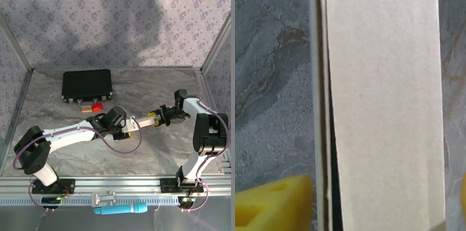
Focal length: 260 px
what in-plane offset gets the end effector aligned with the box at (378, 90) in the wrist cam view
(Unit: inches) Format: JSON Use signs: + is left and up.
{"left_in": 0.1, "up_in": 1.8}
